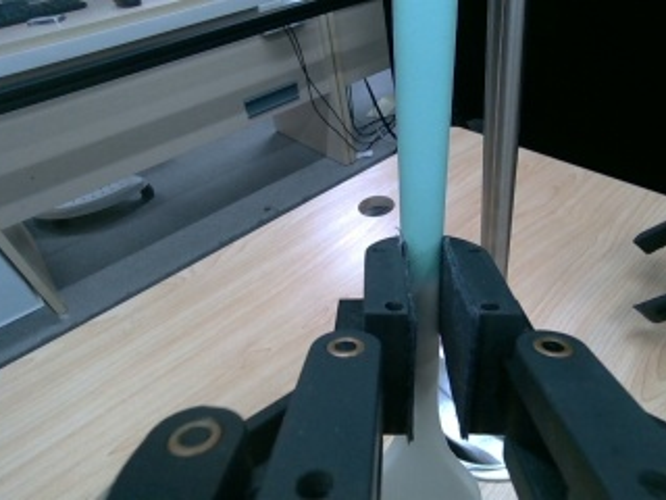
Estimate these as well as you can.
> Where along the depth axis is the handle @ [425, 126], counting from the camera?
83mm.
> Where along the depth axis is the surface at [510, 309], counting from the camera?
74mm.
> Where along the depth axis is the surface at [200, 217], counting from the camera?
1768mm.
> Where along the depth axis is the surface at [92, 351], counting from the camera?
495mm.
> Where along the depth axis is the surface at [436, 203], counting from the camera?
93mm.
